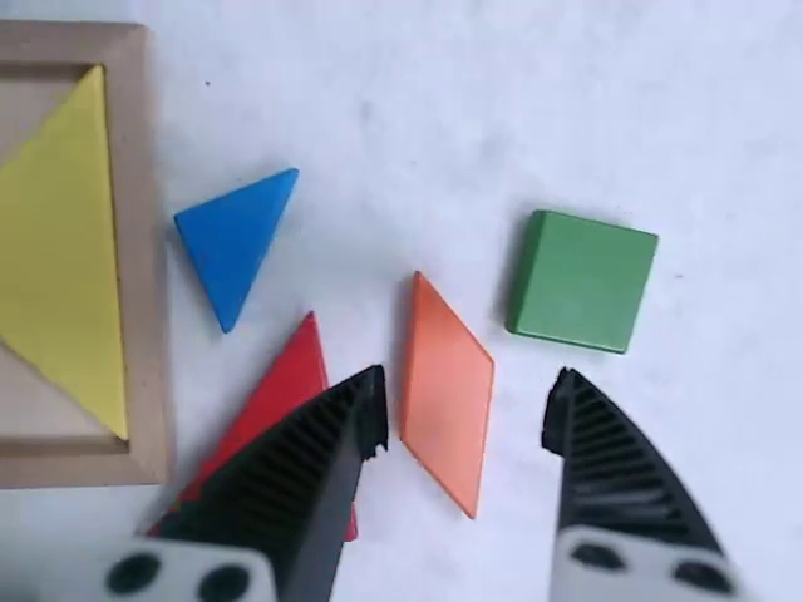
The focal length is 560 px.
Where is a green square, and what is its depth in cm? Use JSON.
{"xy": [582, 277], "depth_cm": 15.4}
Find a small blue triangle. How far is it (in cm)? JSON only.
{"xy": [236, 238], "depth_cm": 14.5}
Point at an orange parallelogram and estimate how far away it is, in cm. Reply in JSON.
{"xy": [447, 390], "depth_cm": 16.2}
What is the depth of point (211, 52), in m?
0.14
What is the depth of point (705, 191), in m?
0.16
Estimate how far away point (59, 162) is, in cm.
13.6
